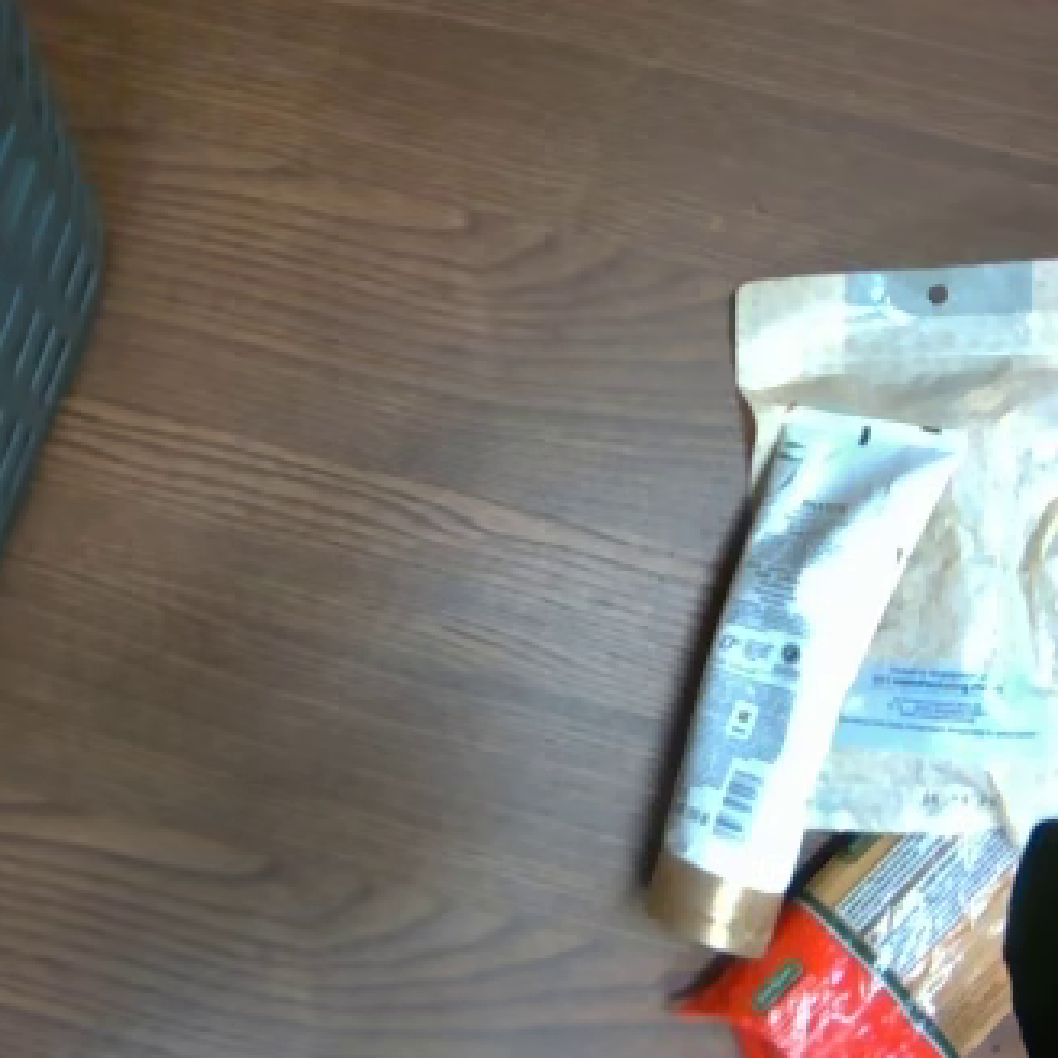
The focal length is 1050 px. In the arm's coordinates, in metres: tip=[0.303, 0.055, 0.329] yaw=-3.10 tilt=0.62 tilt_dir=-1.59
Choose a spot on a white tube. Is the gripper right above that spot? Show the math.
White tube: pixel (862, 469)
Going straight down, the gripper lands at: (405, 722)
Offset right in the image: about 0.176 m
Offset up in the image: about 0.100 m
Image right, in the arm's axes = (cos(yaw), sin(yaw)) = (cos(-3.10), sin(-3.10)) = (-0.999, -0.042)
Image up, in the arm's axes = (-sin(yaw), cos(yaw)) = (0.042, -0.999)
Move = offset right * image right + offset up * image up = 0.176 * (-0.999, -0.042) + 0.100 * (0.042, -0.999) = (-0.172, -0.107) m
Target = tip + move = (0.303, 0.055) + (-0.172, -0.107) = (0.131, -0.052) m
Length of the move = sqrt((-0.172)^2 + (-0.107)^2) = 0.203 m
Lined up (within 0.02 m)? 0.203 >= 0.02, so no
